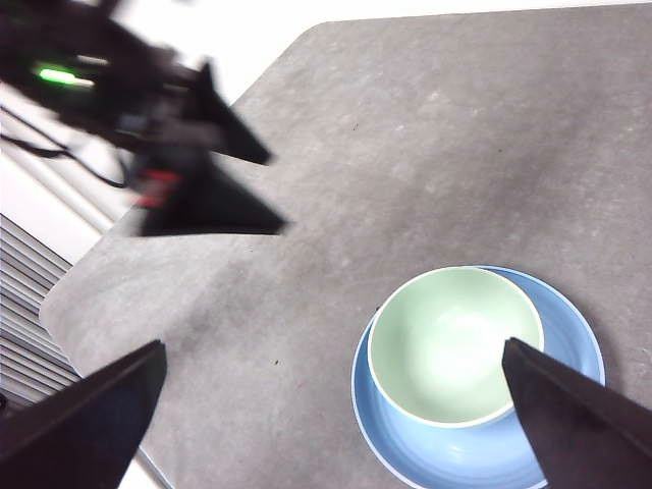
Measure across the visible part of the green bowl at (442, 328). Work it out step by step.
Real size ≈ 13.2 cm
Opposite edges: (414, 417), (490, 272)
Apparent size = √((490 - 414)² + (417 - 272)²) = 164 px
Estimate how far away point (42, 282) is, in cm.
138.8
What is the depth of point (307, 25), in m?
1.007
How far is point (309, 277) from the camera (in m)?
0.541
